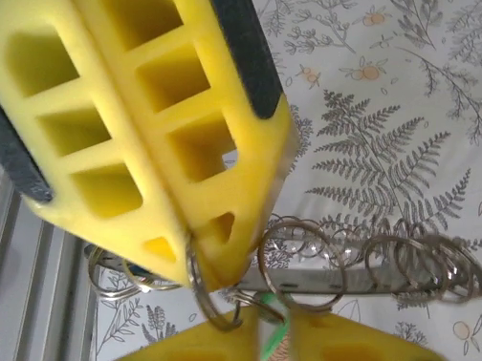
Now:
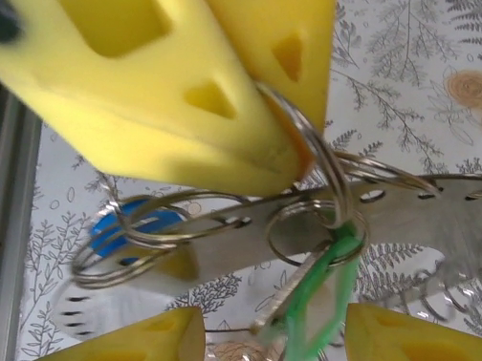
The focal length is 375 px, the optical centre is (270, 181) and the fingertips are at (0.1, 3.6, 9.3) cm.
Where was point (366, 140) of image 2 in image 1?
[433, 130]
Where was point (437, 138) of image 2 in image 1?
out of view
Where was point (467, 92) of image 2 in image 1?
out of view
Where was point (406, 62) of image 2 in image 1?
out of view
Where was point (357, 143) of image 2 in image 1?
[423, 132]
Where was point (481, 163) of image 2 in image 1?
out of view
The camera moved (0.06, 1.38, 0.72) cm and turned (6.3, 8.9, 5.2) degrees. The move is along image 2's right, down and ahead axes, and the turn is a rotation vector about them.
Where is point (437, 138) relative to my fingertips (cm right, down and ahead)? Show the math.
Match in image 1: out of view, so can't triangulate
Estimated depth ~ 25.6 cm
Right of the camera = (x - centre x) * depth / focal length = (437 - 270) * 25.6 / 375 = 11.4 cm
Down from the camera = (y - centre y) * depth / focal length = (138 - 181) * 25.6 / 375 = -2.9 cm
Offset = (right, down, depth) - fingertips = (11.4, -2.9, 25.6) - (0.1, 3.6, 9.3) = (11.3, -6.5, 16.3) cm
Would the fingertips close on that exact spot? no
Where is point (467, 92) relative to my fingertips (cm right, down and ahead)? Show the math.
Match in image 1: out of view, so can't triangulate
Estimated depth ~ 27.9 cm
Right of the camera ~ 14.8 cm
Down from the camera ~ -6.7 cm
Offset = (right, down, depth) - fingertips = (14.8, -6.7, 27.9) - (0.1, 3.6, 9.3) = (14.7, -10.3, 18.6) cm
Would the fingertips close on that exact spot? no
